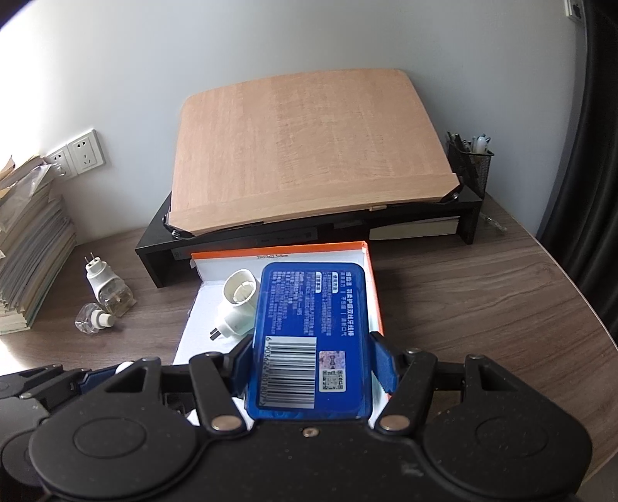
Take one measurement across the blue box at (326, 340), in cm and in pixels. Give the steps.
Physical span ~ 5.3 cm
Edge pixels: (253, 341), (371, 340)
Span in the image = sqrt((371 - 253)**2 + (341 - 340)**2) = 118 px
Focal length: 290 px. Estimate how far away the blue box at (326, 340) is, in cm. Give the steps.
Depth = focal length * physical span / span in the image = 290 * 5.3 / 118 = 13.0 cm
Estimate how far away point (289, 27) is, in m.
0.353
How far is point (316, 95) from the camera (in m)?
0.393
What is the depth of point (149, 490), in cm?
3.3
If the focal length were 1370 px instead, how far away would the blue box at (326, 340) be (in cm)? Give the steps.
Depth = focal length * physical span / span in the image = 1370 * 5.3 / 118 = 61.5 cm
